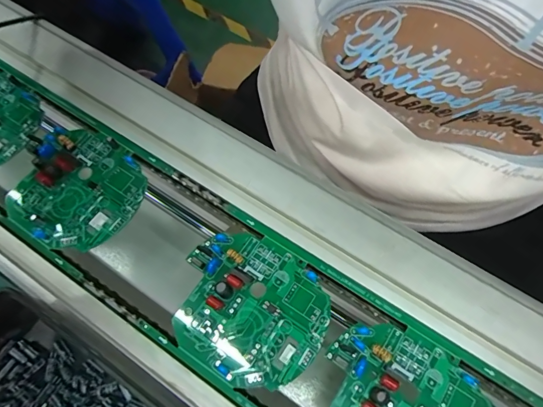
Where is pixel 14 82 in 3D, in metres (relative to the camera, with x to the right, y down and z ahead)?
(-0.200, -0.095, 0.314)

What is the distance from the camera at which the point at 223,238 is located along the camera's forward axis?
9.95 inches

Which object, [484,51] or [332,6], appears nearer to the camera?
[484,51]

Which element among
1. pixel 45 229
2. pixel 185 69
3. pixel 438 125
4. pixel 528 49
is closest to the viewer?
pixel 528 49

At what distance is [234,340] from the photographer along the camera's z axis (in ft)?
0.76

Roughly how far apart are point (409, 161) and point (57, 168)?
25.2 centimetres

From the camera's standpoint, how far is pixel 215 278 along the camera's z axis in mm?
248

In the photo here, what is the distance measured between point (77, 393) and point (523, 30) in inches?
10.90

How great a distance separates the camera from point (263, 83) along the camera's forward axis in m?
0.45

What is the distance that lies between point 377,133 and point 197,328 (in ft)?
0.61

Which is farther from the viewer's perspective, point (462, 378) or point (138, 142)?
point (138, 142)

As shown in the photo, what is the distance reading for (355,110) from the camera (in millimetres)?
285

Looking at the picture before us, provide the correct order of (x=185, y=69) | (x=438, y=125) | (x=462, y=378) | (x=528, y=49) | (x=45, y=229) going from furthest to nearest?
(x=185, y=69) > (x=45, y=229) > (x=438, y=125) > (x=462, y=378) > (x=528, y=49)

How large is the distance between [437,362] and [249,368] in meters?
0.11

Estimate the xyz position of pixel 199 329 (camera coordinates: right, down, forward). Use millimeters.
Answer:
(-43, 76, 237)

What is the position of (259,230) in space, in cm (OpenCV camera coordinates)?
(-0.7, 1.8, 25.9)

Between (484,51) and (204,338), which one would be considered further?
(204,338)

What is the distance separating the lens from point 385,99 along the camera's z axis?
0.796 feet

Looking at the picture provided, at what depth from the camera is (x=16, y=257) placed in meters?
0.25

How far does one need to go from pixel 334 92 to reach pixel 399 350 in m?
0.18

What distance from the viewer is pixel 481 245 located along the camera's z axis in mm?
380

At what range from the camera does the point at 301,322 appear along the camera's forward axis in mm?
233
